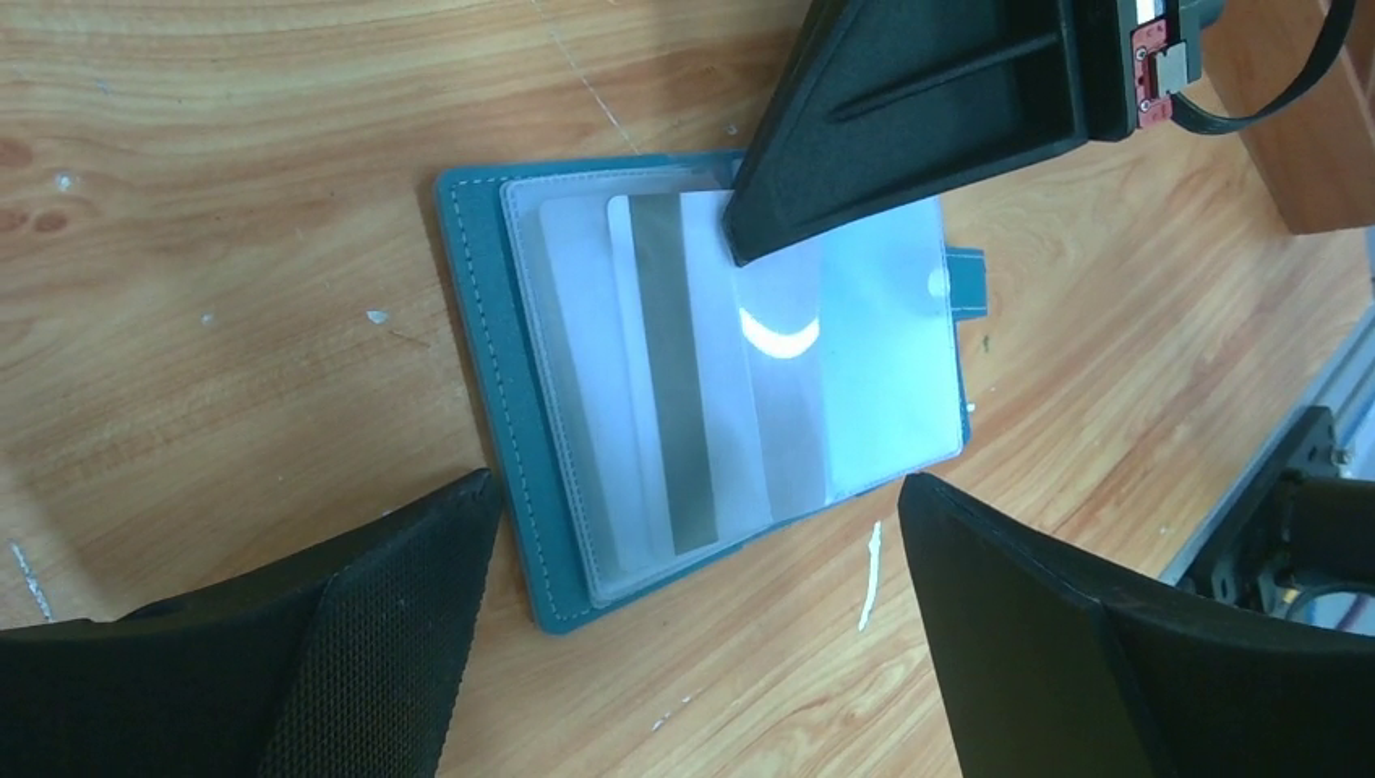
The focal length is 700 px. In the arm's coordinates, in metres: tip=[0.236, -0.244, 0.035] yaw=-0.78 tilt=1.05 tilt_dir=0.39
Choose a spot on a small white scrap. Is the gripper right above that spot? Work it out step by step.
Small white scrap: at (876, 538)
Spot straight below the gripper: (653, 477)
Error right in the picture ≈ 0.088 m
Error up in the picture ≈ -0.022 m
Picture right, in the arm's axes = (cos(yaw), sin(yaw)) = (cos(-0.78), sin(-0.78)) = (0.711, -0.703)
Picture up, in the arm's axes = (-sin(yaw), cos(yaw)) = (0.703, 0.711)
Move = error right · picture right + error up · picture up = 0.088 · (0.711, -0.703) + (-0.022) · (0.703, 0.711) = (0.047, -0.078) m
Target = tip + move = (0.236, -0.244) + (0.047, -0.078) = (0.283, -0.322) m
Length of the move = √(0.047² + (-0.078)²) = 0.091 m
Lined up (within 0.02 m)? 0.091 ≥ 0.02, so no
